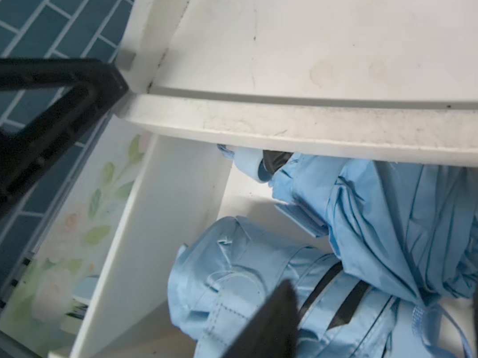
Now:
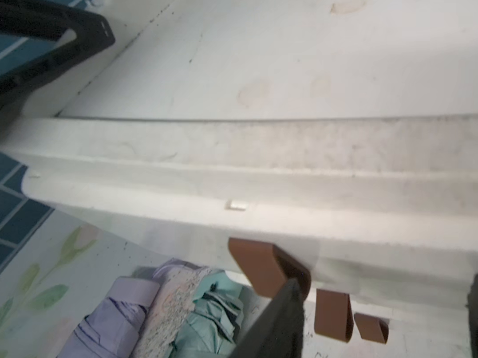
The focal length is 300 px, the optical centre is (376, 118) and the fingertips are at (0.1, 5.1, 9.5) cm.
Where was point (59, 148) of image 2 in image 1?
[183, 121]
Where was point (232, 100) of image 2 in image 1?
[306, 80]
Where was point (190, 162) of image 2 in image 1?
[299, 136]
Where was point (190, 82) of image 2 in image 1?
[262, 59]
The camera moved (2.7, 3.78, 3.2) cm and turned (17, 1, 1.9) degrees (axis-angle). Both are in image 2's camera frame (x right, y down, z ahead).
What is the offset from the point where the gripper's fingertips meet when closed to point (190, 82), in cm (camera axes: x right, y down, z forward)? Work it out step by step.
Same point in image 1: (262, 59)
Lens distortion: small
With the camera's turn undone = (262, 59) rotated by (-17, -1, -1.9) degrees = (257, 153)
Parallax in y = 153 - 82 = 71 px
Pixels from centre = 153 - 118 = 35 px
Depth = (focal length * move down - pixels from centre * move ahead) / parallax = (300 * 3.78 - 35 * 3.2) / 71 = (1134 - 112) / 71 = 1022 / 71 = 14.4 cm
Right of the camera = (x - centre x) * depth / focal length = (190 - 376) * 14.4 / 300 = -8.9 cm
Down from the camera = (y - centre y) * depth / focal length = (82 - 118) * 14.4 / 300 = -1.7 cm
Offset = (right, down, depth) - fingertips = (-8.9, -1.7, 14.4) - (0.1, 5.1, 9.5) = (-9.0, -6.8, 4.9) cm
Between the fingers? no
